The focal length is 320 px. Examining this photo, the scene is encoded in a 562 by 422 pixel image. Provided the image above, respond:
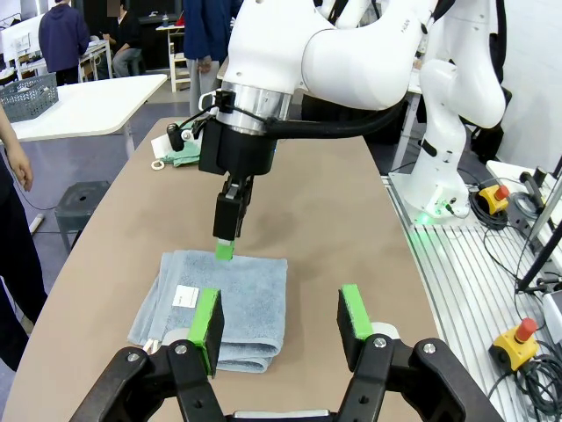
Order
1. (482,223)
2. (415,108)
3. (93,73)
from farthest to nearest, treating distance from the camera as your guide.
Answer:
(93,73)
(415,108)
(482,223)

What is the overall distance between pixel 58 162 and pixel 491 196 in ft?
9.991

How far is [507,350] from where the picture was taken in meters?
0.463

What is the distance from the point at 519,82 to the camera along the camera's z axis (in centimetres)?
213.8

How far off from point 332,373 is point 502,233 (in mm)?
761

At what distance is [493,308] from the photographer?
595mm

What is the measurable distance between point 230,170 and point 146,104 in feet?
11.524

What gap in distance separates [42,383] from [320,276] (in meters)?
0.440

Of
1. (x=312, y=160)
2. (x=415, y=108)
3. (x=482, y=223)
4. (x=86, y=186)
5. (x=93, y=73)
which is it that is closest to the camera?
(x=312, y=160)

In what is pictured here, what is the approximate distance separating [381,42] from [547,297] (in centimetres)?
69.1

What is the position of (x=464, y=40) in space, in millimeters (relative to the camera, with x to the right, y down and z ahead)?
(388, -369, 513)

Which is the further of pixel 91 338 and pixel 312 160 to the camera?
pixel 312 160

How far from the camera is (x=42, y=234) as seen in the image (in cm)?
169.2

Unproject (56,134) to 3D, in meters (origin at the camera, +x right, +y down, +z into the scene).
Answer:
(-0.730, -0.274, 0.846)

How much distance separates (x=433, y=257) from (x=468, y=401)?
0.724 metres

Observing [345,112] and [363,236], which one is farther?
[345,112]

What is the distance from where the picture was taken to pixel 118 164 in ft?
7.597

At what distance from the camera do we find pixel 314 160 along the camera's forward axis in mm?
740

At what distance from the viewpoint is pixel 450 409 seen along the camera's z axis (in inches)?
2.87

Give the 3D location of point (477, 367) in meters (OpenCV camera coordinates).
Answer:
(0.390, 0.293, 0.490)

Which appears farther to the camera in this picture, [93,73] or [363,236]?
[93,73]

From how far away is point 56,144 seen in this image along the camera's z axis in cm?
256.4

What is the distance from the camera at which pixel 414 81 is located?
1.810 m
